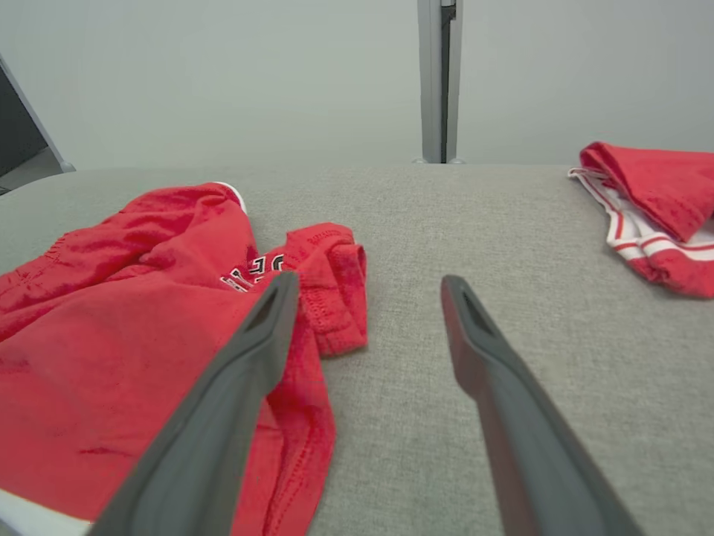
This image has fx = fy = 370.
**Question:** Depth reading at the spot at (x=586, y=59)?
**Answer:** Approximately 51.5 cm.

**Question:** Depth of the spot at (x=200, y=313) from the viewer?
**Answer:** Approximately 17.8 cm.

**Question:** dist the spot at (x=200, y=313) to the spot at (x=683, y=339)?
**Answer:** Approximately 24.6 cm.

**Question:** What's the depth of the spot at (x=347, y=418) in this frame?
**Answer:** Approximately 17.4 cm.

**Question:** In this picture, how far from the camera is the spot at (x=259, y=511)?
**Answer:** Approximately 14.7 cm.

**Question:** quick check: the spot at (x=683, y=339) or the spot at (x=368, y=109) closer to cam?
**Answer:** The spot at (x=683, y=339).

**Question:** Estimate depth: the spot at (x=677, y=440).
**Answer:** Approximately 14.4 cm.

